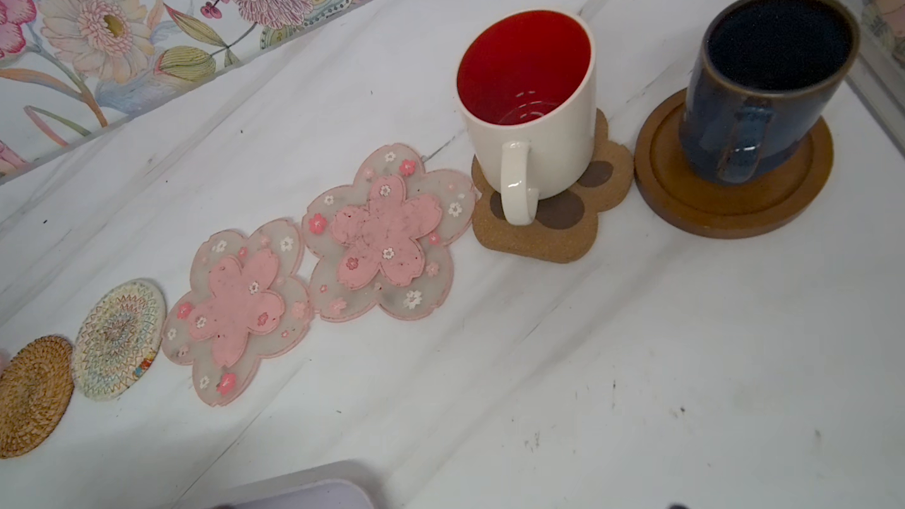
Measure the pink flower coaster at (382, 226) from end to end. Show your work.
True size: about 14.3 cm
Edges: (357, 316), (408, 147)
Apparent size = sqrt((408 - 357)^2 + (316 - 147)^2) = 177 px
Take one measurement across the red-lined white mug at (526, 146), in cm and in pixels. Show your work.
True size: about 12.4 cm
Edges: (525, 11), (527, 224)
Apparent size = sqrt((527 - 525)^2 + (224 - 11)^2) = 213 px
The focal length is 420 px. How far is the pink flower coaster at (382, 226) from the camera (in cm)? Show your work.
Distance from the camera = focal length * true size / apparent size = 420 * 14.3 / 177 = 33.9 cm
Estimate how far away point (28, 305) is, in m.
0.46
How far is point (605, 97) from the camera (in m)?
0.33
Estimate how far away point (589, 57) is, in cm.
24.0
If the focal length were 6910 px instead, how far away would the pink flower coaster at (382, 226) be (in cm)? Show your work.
Distance from the camera = focal length * true size / apparent size = 6910 * 14.3 / 177 = 558.3 cm
